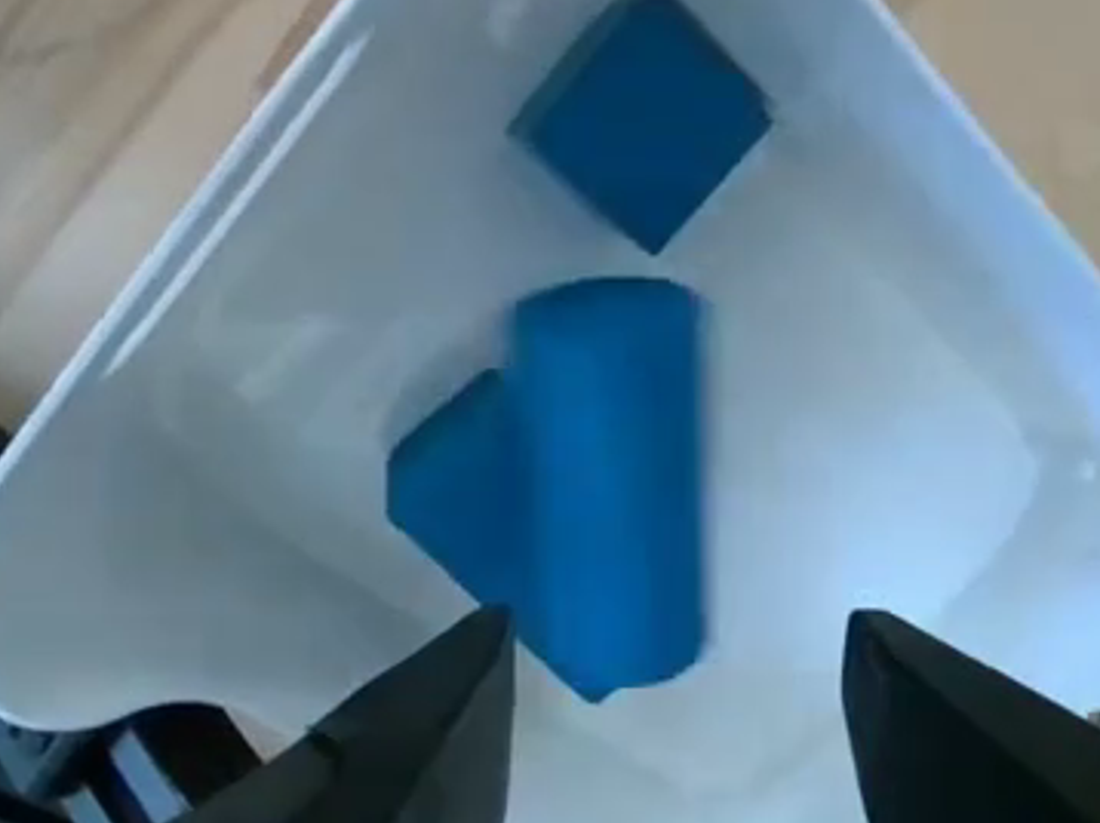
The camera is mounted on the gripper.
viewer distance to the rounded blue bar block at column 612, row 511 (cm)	18.2
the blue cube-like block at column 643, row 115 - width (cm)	3.4
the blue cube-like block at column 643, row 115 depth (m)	0.169
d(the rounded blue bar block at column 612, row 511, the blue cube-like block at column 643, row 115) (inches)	2.7
